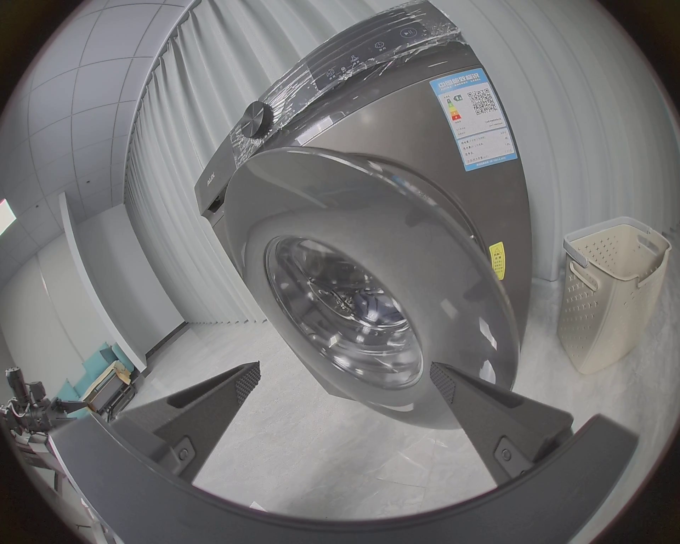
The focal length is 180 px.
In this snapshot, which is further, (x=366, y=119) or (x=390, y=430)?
(x=390, y=430)

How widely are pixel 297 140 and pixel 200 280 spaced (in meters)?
2.04

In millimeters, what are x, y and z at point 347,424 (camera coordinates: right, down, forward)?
(23, 521, 515)

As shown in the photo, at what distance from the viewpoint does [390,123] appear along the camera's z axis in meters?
0.17

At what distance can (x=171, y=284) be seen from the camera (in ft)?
7.15

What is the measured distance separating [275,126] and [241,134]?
0.293 feet

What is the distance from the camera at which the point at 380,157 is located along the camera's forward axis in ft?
0.65

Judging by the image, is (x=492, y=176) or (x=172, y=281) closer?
(x=492, y=176)

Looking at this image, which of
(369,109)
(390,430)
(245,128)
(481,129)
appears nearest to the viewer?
(481,129)

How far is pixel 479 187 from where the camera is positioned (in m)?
0.17

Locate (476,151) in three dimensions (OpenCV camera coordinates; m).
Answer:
(0.149, -0.132, 0.150)

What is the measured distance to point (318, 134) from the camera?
0.21 meters

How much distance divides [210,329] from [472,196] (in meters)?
2.77

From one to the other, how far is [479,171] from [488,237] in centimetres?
8.1

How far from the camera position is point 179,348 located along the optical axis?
1.93 metres

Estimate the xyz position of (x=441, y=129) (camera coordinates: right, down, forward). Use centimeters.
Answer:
(11.0, -15.6, 15.4)

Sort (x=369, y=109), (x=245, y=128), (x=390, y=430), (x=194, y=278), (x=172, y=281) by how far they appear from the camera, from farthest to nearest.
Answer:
(x=172, y=281) → (x=194, y=278) → (x=390, y=430) → (x=245, y=128) → (x=369, y=109)

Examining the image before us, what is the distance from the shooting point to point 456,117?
140 mm

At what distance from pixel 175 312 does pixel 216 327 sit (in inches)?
64.87

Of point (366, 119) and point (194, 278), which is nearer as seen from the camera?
point (366, 119)

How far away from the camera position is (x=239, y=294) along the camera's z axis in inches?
57.61

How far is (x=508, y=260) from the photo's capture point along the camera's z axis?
0.616 ft

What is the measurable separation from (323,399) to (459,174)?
2.664 ft
